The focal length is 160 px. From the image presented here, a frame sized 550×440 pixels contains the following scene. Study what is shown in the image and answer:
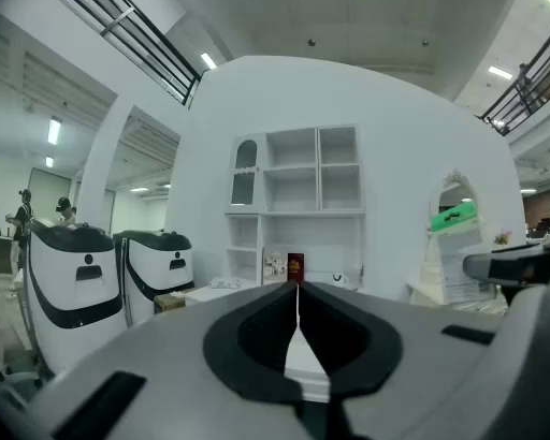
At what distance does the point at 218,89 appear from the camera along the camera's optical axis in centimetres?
192.1

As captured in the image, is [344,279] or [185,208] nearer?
[344,279]

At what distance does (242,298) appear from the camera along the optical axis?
0.087m

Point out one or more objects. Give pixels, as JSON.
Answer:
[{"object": "green box", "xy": [454, 216]}]

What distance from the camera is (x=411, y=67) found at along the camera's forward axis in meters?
2.208

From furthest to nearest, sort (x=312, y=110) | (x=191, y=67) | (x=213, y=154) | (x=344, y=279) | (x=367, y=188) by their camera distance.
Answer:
1. (x=191, y=67)
2. (x=213, y=154)
3. (x=312, y=110)
4. (x=367, y=188)
5. (x=344, y=279)

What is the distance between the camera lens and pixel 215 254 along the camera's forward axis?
1588mm

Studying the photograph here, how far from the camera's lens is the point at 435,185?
92.2 centimetres

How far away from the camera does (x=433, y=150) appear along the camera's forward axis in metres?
0.926

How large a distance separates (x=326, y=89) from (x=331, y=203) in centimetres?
123.4

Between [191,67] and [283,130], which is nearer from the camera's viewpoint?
[283,130]

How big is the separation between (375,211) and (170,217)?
2248 millimetres

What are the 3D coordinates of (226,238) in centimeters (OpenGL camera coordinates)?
(-38.0, -14.9, -126.4)

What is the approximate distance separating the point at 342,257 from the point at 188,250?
1309mm

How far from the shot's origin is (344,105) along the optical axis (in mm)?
1230

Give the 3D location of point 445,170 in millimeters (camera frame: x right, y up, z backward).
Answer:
(1418, 385, -883)

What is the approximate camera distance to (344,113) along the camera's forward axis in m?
1.225

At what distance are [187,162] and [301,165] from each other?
1.593 metres
